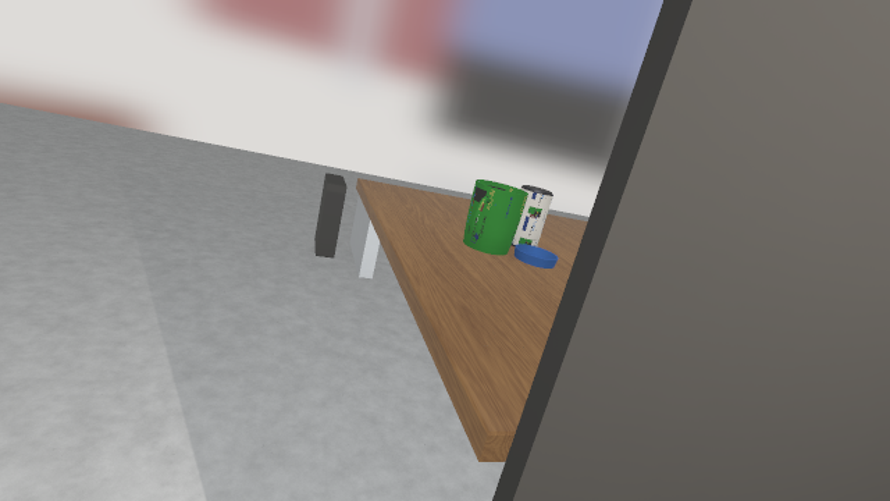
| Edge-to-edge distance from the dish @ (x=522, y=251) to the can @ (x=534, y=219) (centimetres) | 2 |
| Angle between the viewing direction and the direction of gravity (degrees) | 74 |
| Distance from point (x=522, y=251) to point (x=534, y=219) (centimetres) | 7 |
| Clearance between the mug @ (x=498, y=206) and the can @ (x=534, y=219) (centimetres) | 3 |
